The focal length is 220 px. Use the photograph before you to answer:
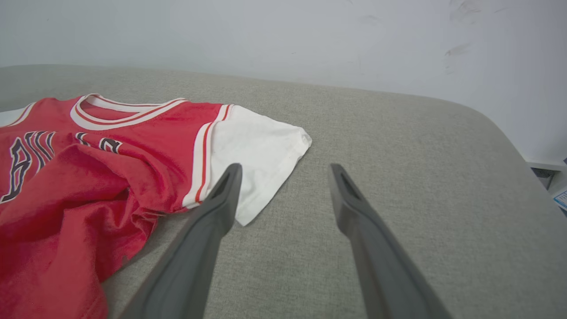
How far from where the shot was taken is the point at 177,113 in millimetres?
280

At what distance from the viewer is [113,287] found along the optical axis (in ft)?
0.527

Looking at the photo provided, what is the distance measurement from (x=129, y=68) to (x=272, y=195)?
1.421 feet

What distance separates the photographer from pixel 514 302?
0.158 metres

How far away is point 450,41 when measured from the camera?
17.70 inches

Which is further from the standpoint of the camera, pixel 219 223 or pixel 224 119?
pixel 224 119

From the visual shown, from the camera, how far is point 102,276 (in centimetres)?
16.0

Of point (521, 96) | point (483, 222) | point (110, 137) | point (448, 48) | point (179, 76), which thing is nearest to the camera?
point (483, 222)

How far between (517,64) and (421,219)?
0.544m

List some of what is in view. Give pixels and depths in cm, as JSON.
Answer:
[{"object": "pale wall", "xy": [266, 35], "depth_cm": 50.2}]

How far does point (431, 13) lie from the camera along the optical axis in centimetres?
42.0

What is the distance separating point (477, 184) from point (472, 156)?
0.160ft

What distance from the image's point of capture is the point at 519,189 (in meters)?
0.239

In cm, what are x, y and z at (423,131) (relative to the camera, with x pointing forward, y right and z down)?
(29.5, 19.3, -3.9)

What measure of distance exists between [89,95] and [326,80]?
1.590 feet

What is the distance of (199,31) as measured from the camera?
0.517 meters

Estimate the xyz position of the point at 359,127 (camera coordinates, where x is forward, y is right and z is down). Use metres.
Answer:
(0.292, 0.103, -0.044)

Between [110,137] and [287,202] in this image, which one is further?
[110,137]
